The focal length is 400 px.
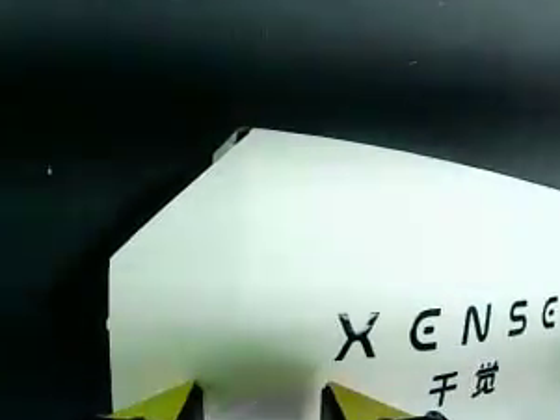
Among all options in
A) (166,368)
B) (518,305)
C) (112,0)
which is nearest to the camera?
(166,368)

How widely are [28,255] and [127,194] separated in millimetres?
45

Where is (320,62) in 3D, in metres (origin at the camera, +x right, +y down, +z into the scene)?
(0.017, -0.061, 0.152)

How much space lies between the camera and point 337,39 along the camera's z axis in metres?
0.154

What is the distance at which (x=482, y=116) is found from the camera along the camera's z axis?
0.181 meters

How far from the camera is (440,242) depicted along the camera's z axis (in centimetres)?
13.5

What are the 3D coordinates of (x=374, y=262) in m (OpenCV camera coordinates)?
(0.031, 0.017, 0.124)

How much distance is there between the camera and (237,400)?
0.358 feet

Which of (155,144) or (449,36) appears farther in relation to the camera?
(449,36)

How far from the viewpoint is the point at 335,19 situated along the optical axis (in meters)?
0.153

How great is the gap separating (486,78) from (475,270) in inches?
4.18

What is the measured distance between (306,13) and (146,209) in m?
0.101

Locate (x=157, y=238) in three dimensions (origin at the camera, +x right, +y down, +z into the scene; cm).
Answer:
(-3.3, 0.8, 10.4)

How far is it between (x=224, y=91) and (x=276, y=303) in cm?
8.0

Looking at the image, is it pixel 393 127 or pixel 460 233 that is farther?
pixel 393 127

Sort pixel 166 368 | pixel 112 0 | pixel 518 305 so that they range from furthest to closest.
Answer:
pixel 518 305 → pixel 112 0 → pixel 166 368

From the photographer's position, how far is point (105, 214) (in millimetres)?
133

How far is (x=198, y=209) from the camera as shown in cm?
10.6

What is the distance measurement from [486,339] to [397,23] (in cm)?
14.6

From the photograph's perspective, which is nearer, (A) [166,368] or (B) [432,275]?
(A) [166,368]

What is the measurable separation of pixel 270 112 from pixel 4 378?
15.4 centimetres

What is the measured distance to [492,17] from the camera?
0.591 feet

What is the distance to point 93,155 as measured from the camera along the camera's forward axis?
13.0cm
